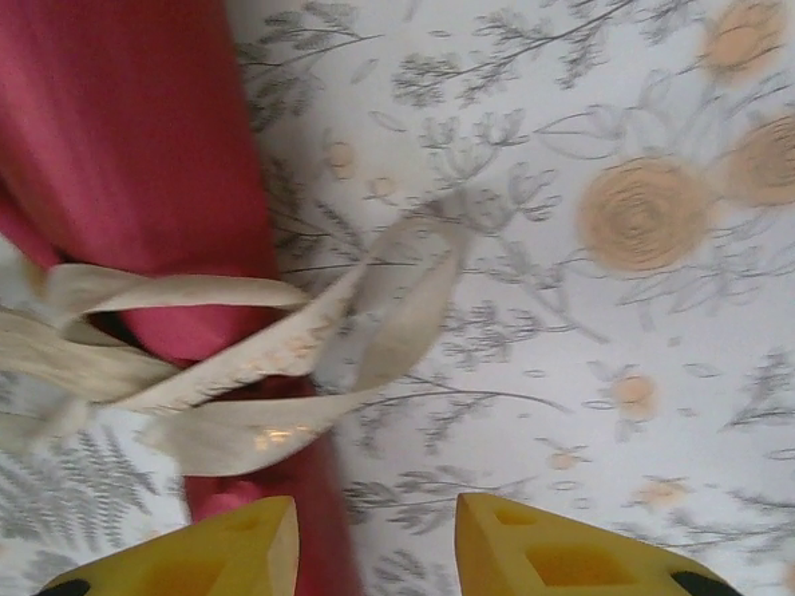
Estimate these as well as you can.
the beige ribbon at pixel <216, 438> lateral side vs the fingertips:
left
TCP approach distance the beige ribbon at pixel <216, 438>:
80 millimeters
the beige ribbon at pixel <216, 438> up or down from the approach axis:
down
